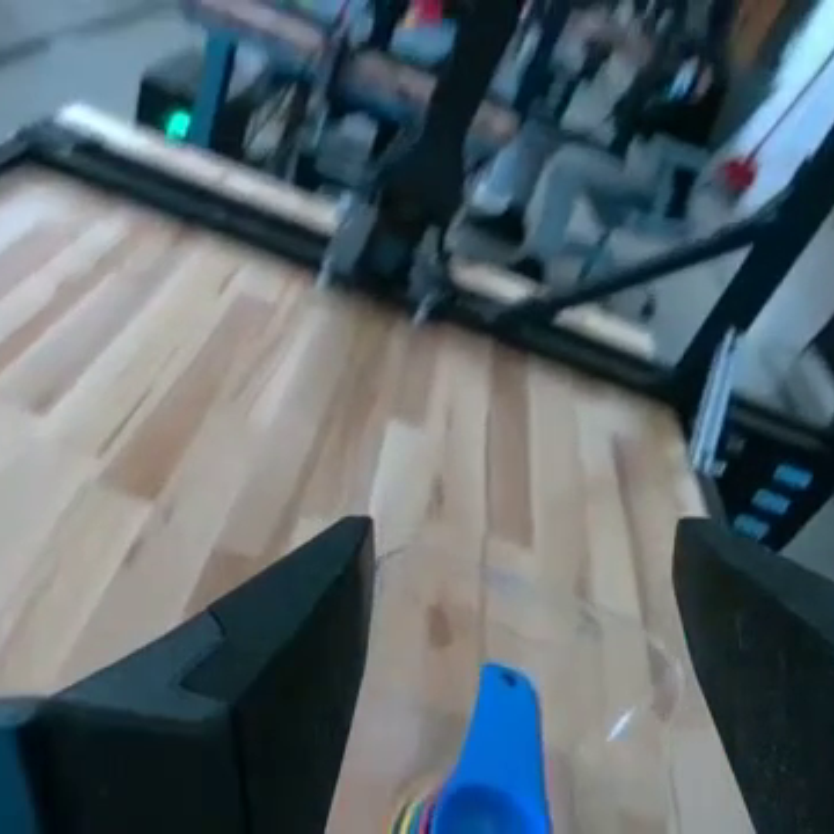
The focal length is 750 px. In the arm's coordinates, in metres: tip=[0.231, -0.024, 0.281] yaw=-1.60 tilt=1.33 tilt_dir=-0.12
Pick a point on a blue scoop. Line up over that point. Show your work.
Blue scoop: at (494, 800)
Going straight down, the gripper lands: below the picture
Error right in the picture: about 0.087 m
Error up in the picture: about 0.096 m
Picture right, in the arm's axes = (cos(yaw), sin(yaw)) = (cos(-1.60), sin(-1.60)) = (-0.029, -1.000)
Picture up, in the arm's axes = (-sin(yaw), cos(yaw)) = (1.000, -0.029)
Move = error right * picture right + error up * picture up = 0.087 * (-0.029, -1.000) + 0.096 * (1.000, -0.029) = (0.093, -0.090) m
Target = tip + move = (0.231, -0.024) + (0.093, -0.090) = (0.324, -0.114) m
Distance to move = sqrt(0.093^2 + (-0.090)^2) = 0.129 m
Lined up before moving (within 0.02 m)? 0.129 >= 0.02, so no
